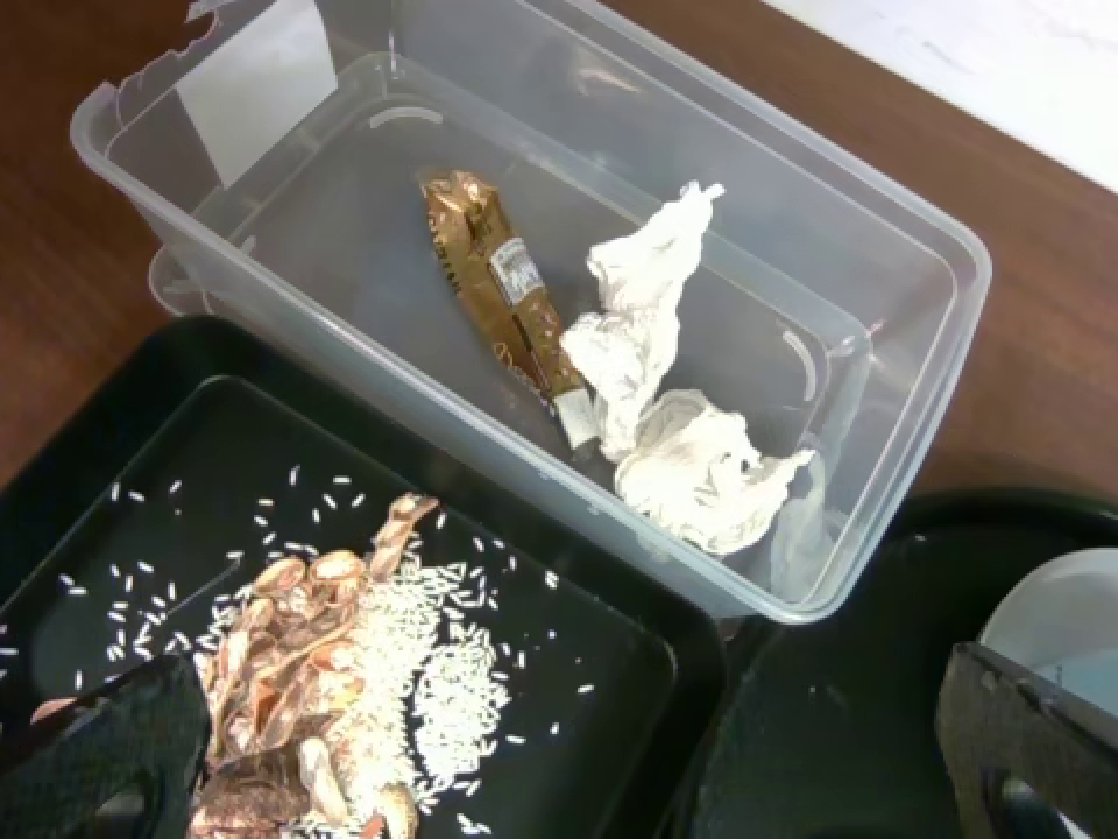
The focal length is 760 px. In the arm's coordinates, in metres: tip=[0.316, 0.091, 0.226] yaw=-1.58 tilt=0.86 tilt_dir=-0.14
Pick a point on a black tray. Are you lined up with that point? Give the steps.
Black tray: at (213, 418)
Where the gripper would land if lowered vertically: (492, 718)
Offset right in the image ≈ -0.130 m
Offset up in the image ≈ 0.123 m
Image right, in the arm's axes = (cos(yaw), sin(yaw)) = (cos(-1.58), sin(-1.58)) = (-0.009, -1.000)
Image up, in the arm's axes = (-sin(yaw), cos(yaw)) = (1.000, -0.009)
Move = offset right × image right + offset up × image up = -0.130 × (-0.009, -1.000) + 0.123 × (1.000, -0.009) = (0.124, 0.129) m
Goal = tip + move = (0.316, 0.091) + (0.124, 0.129) = (0.440, 0.220) m
Length of the move = √(0.124² + 0.129²) = 0.179 m
Lined up (within 0.02 m)? 0.179 ≥ 0.02, so no
